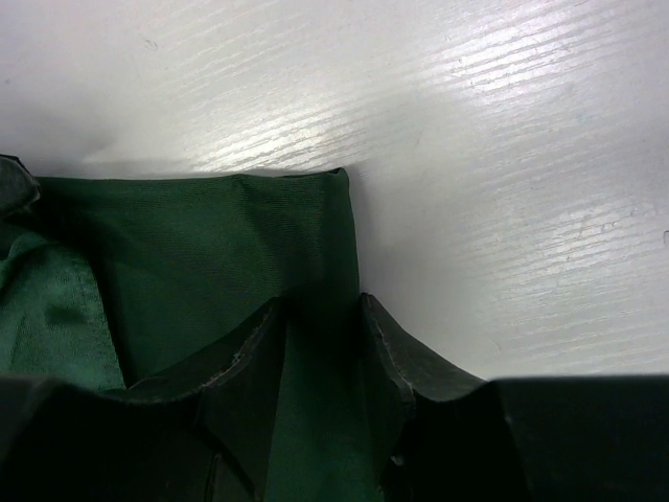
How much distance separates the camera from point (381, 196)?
0.455 feet

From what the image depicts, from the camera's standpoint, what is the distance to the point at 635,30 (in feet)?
0.371

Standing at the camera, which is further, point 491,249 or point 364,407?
point 364,407

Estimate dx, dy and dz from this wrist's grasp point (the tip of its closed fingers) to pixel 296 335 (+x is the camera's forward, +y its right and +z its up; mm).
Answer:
(7, -10, -11)

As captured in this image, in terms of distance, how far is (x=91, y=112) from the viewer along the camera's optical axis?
149mm

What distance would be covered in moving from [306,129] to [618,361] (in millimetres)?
132

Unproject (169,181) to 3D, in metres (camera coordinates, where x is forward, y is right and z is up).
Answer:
(0.148, -0.060, 0.026)

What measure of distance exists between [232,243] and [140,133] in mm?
52

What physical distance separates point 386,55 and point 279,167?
0.162ft

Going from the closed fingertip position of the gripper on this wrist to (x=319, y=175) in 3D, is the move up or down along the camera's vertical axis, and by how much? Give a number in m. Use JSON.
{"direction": "up", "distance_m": 0.045}

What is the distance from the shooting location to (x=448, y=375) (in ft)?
0.256

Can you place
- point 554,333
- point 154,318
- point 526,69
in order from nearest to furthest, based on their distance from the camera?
point 526,69 < point 554,333 < point 154,318

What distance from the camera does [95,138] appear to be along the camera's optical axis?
152mm

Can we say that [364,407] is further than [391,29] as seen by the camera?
Yes

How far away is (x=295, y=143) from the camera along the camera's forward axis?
13.9cm

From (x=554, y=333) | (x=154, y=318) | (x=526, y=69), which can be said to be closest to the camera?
(x=526, y=69)

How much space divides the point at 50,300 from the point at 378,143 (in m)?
0.147

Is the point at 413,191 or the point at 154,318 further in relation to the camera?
the point at 154,318

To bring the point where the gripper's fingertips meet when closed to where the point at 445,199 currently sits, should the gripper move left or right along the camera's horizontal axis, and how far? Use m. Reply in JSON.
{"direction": "right", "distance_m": 0.041}

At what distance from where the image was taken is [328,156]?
138 mm

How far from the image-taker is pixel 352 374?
0.508 feet

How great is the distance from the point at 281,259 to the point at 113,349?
88 mm

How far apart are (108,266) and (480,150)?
0.146 m

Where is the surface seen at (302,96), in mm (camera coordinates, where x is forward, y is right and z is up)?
(134, -11, 51)

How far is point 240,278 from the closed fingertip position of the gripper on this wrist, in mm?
32

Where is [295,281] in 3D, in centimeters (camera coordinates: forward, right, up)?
(14.7, -1.5, -1.0)

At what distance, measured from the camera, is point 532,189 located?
13.0 centimetres
